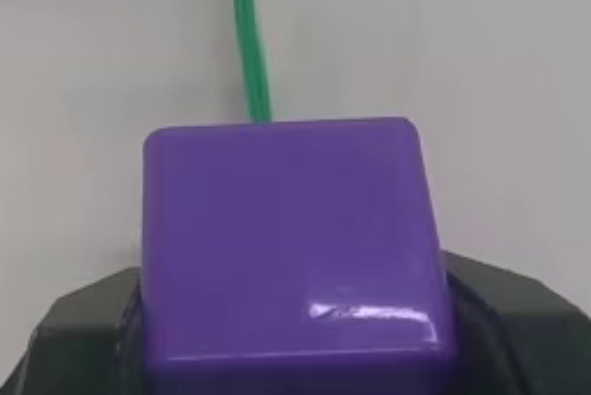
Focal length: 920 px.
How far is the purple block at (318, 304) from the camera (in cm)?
8.3
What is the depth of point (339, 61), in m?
0.126
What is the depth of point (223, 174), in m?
0.090
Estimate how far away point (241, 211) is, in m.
0.088
